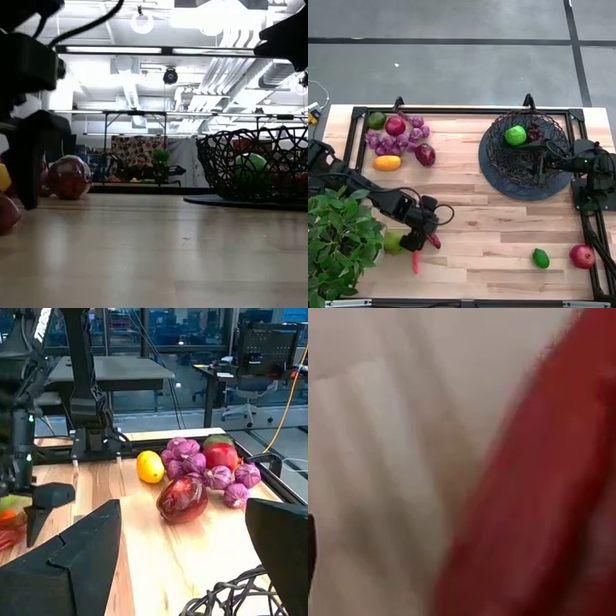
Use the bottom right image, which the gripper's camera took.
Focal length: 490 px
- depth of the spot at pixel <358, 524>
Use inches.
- roughly 5 inches
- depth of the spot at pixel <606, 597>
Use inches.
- roughly 3 inches
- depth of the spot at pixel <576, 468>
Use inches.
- roughly 3 inches
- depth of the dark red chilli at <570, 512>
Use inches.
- roughly 3 inches
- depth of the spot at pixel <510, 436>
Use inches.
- roughly 4 inches
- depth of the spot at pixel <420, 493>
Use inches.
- roughly 5 inches
